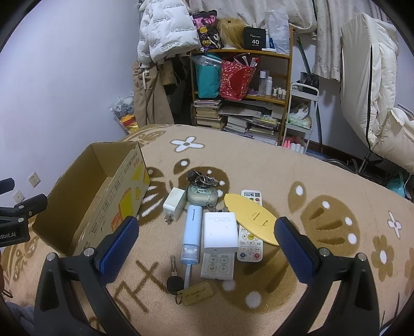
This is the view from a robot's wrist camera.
Input: Depth of the box at 103,194 from the viewer? Answer in a sentence.
Output: The picture puts the box at 103,194 at a depth of 18.8 cm.
Input: Could you check which is nearer to the camera, the rug at 323,168 or the shelf at 268,99? Answer in a sentence.
Output: Of the rug at 323,168 and the shelf at 268,99, the shallower in depth is the rug.
Input: How far apart, point to point, are the box at 103,194 and the shelf at 268,99? Answer in a sentence.
Output: The actual distance between the box at 103,194 and the shelf at 268,99 is close to 104.4 cm.
Input: am i right that the white charger at 220,231 is further from camera than point 128,118
Reply YES or NO.
Output: NO
Input: what is distance between the rug at 323,168 and point 183,104
Answer in a sentence.
Output: The Euclidean distance from the rug at 323,168 to point 183,104 measures 114.1 cm.
Input: How far do you reckon point 190,102 is from the white charger at 220,231? Answer in a sentence.
Output: The real-world distance between point 190,102 and the white charger at 220,231 is approximately 116.3 cm.
Input: How much distance separates the camera from point 111,264? Answer in a sentence.
Output: The estimated depth of point 111,264 from the camera is 6.3 cm.
